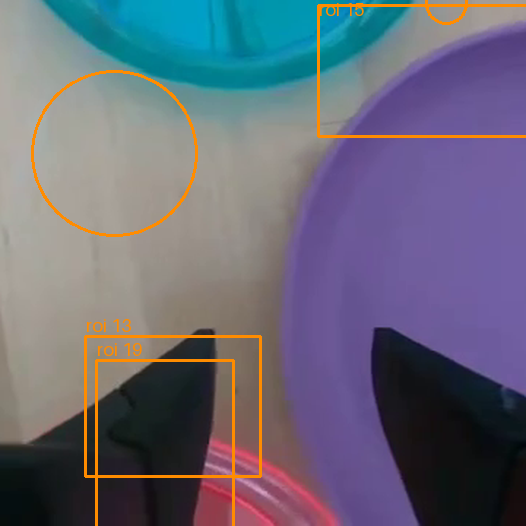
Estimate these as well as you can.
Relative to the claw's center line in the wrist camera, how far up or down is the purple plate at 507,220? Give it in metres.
In the tool frame, the up-or-down offset from the tool line to the purple plate at 507,220 is 0.013 metres up.

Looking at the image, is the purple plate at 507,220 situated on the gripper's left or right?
Relative to my fingers, the purple plate at 507,220 is on my right.

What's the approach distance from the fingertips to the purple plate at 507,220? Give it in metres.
The forward distance from the fingertips along the gripper's pointing direction to the purple plate at 507,220 is 0.063 metres.

